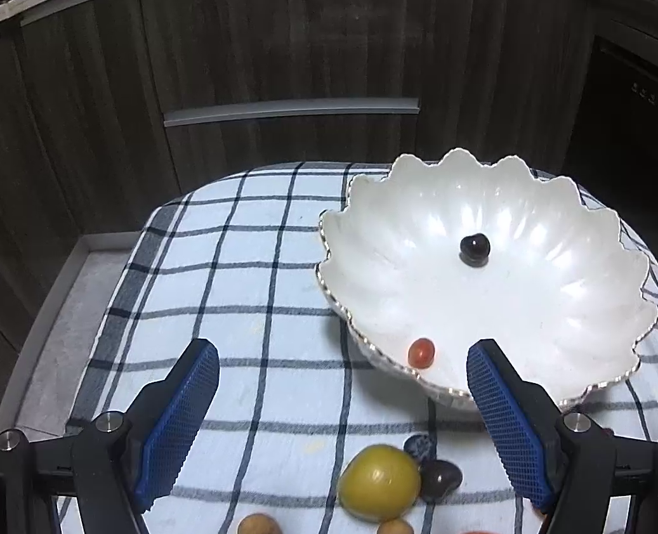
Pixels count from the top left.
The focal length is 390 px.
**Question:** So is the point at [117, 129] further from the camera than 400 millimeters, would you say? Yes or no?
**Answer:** yes

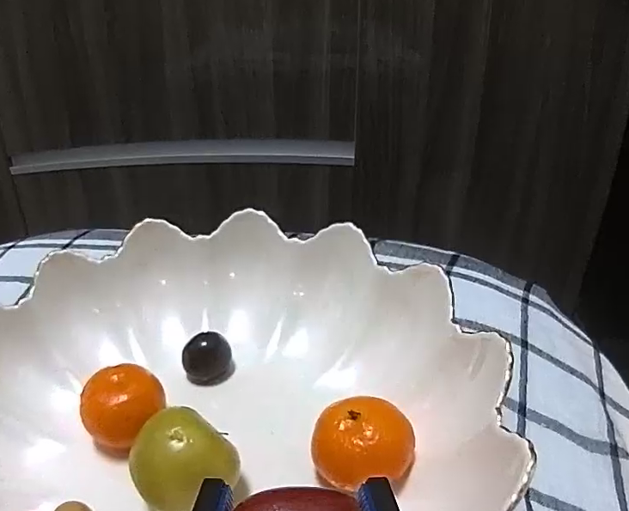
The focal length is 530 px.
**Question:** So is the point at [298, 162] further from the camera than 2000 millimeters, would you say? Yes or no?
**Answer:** no

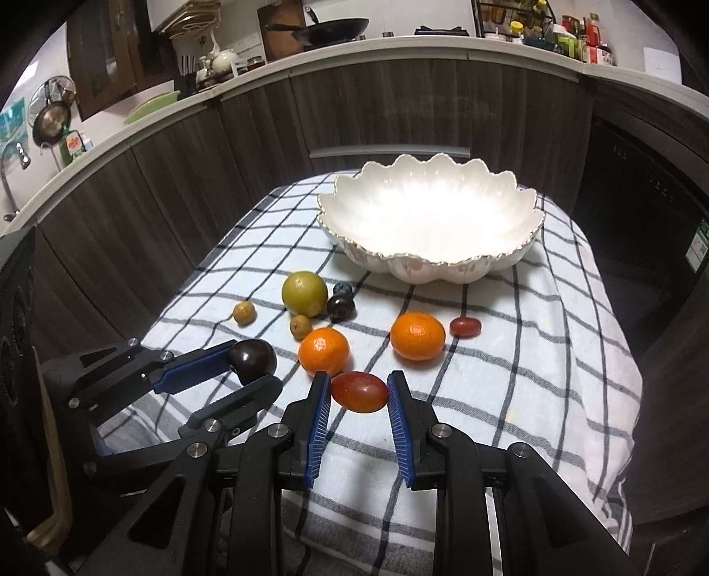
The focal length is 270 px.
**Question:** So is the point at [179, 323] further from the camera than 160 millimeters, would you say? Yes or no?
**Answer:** yes

